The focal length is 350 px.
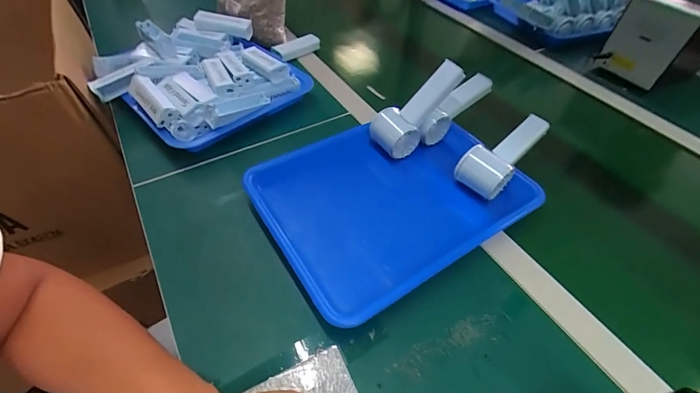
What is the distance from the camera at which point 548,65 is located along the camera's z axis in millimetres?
860

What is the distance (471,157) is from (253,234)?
0.299 meters

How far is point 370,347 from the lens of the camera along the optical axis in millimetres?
351

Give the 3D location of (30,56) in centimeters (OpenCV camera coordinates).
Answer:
(-42.1, -18.4, 46.3)

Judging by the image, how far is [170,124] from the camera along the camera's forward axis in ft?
1.662

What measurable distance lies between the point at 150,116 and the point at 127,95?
0.336 ft

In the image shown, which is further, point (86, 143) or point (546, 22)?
point (546, 22)

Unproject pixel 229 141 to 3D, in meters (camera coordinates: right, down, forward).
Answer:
(-0.184, -0.084, 0.536)

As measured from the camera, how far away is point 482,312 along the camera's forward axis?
37.3 centimetres

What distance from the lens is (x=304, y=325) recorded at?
364mm

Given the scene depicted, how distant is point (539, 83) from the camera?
0.916 metres

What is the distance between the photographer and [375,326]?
362 mm

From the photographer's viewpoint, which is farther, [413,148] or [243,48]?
[243,48]

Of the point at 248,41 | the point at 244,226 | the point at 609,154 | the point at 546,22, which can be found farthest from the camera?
the point at 609,154

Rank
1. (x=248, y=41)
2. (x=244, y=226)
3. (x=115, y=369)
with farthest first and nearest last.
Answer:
(x=248, y=41)
(x=244, y=226)
(x=115, y=369)

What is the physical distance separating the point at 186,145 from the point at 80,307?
0.252m

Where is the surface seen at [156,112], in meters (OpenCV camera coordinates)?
(-0.275, -0.119, 0.499)

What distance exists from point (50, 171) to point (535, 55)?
1004mm

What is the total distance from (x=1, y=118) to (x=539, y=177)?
1.177m

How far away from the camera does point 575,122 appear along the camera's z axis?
35.20 inches

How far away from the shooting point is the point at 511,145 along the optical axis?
48.6 centimetres

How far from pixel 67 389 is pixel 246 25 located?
625mm

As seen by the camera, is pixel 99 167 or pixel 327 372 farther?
pixel 99 167
